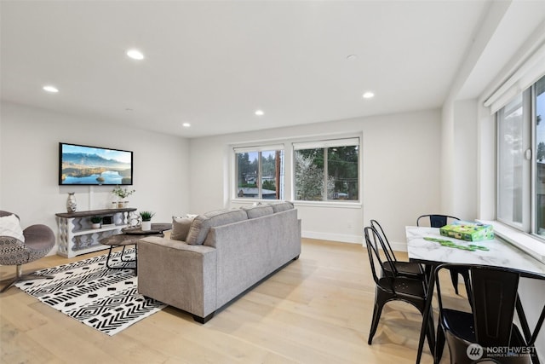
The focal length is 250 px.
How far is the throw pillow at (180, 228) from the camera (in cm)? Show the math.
Endpoints: (181, 216), (181, 241)
True span ≈ 24.6 cm
Apparent span = 241 - 216 = 25 px
Depth = focal length × true span / apparent span = 250 × 24.6 / 25 = 246.0 cm
